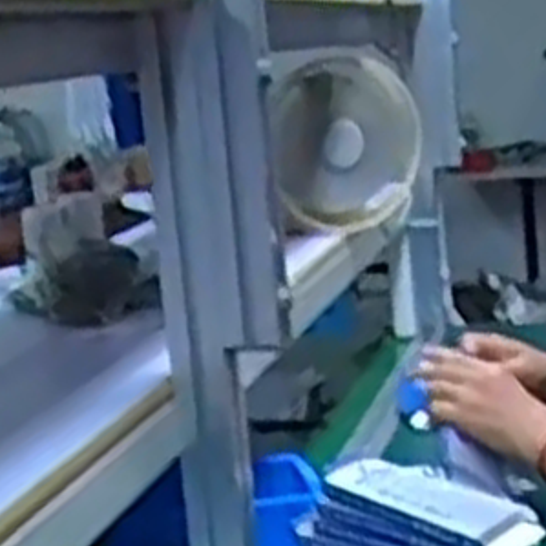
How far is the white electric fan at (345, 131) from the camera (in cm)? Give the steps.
Opposite edges: (345, 49), (345, 234)
Real size ≈ 22.0 cm
Apparent size = 234 - 49 = 185 px
Focal length ≈ 1420 px
Depth = focal length * real size / apparent size = 1420 * 22.0 / 185 = 168.9 cm
